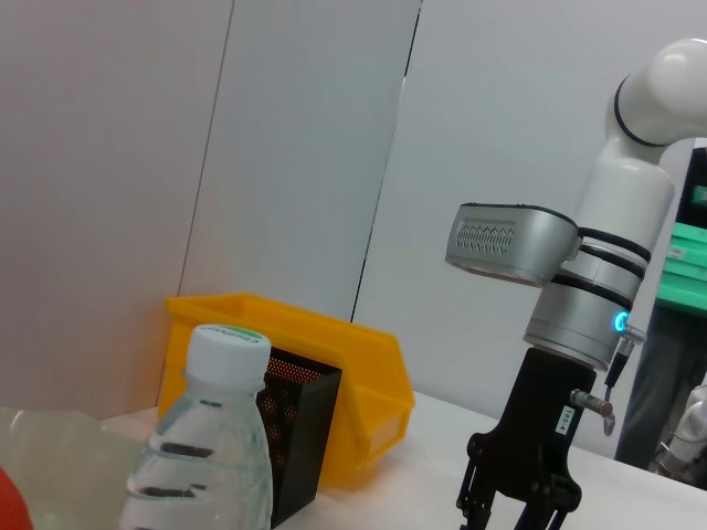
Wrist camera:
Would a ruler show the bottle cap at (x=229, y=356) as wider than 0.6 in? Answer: yes
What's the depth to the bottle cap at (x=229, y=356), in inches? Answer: 10.0
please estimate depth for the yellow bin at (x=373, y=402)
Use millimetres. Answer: 685
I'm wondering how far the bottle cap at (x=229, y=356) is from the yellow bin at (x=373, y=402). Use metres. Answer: 0.448
